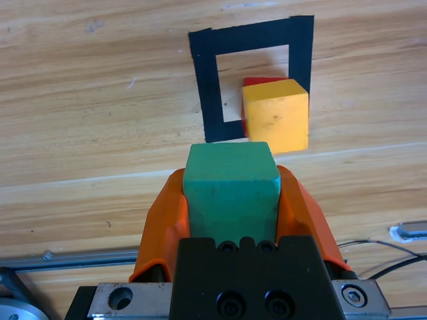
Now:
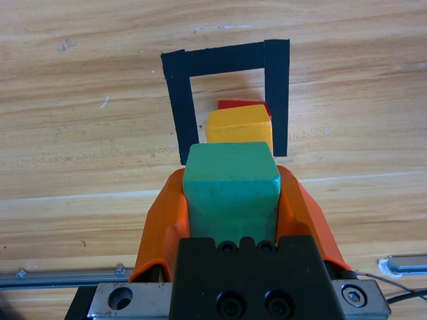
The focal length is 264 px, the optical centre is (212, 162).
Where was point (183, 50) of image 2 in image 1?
[210, 28]
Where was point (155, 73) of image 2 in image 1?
[182, 52]
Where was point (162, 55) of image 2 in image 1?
[189, 33]
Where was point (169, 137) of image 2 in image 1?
[195, 116]
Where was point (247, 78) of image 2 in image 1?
[272, 55]
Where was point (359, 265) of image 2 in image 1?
[372, 233]
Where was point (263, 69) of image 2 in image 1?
[287, 46]
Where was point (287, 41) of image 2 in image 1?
[312, 16]
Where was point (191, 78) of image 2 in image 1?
[217, 56]
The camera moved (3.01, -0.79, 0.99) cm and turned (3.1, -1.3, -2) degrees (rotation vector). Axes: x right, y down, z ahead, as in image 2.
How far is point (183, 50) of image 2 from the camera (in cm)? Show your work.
Same point in image 1: (210, 28)
Lens distortion: small
With the camera's turn undone = (210, 28) rotated by (-3.1, 1.3, 2) degrees = (220, 46)
Shift in x = 220 - 183 = 37 px
Pixels from centre = 220 - 212 = 8 px
Depth = (focal length × move right - pixels from centre × move ahead) / shift = (264 × 3.01 - 8 × 0.99) / 37 = (794.64 - 7.92) / 37 = 786.72 / 37 = 21.3 cm
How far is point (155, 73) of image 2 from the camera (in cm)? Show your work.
Same point in image 1: (182, 52)
Lens distortion: small
With the camera's turn undone = (182, 52) rotated by (-3.1, 1.3, 2) degrees = (192, 68)
Shift in x = 192 - 155 = 37 px
Pixels from centre = 192 - 212 = -20 px
Depth = (focal length × move right - pixels from centre × move ahead) / shift = (264 × 3.01 - (-20) × 0.99) / 37 = (794.64 - (-19.8)) / 37 = 814.44 / 37 = 22.0 cm
